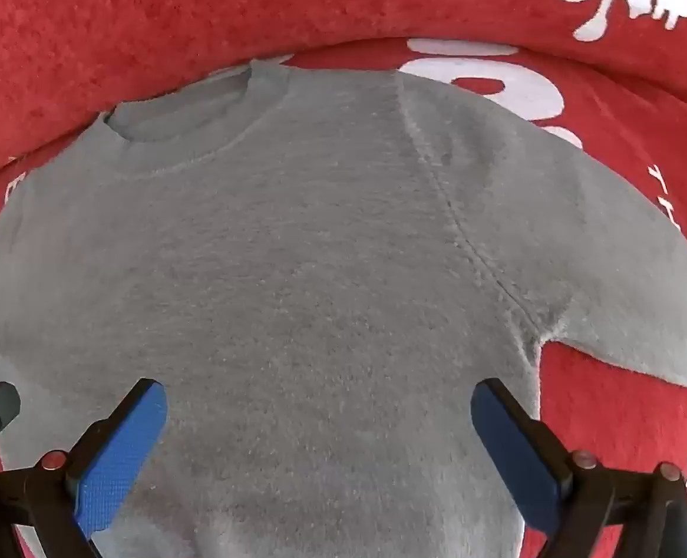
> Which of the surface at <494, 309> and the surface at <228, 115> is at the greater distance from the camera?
surface at <228, 115>
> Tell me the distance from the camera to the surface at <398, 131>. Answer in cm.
23.7
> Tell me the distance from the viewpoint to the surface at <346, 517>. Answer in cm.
17.8
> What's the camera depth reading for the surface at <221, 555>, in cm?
16.8
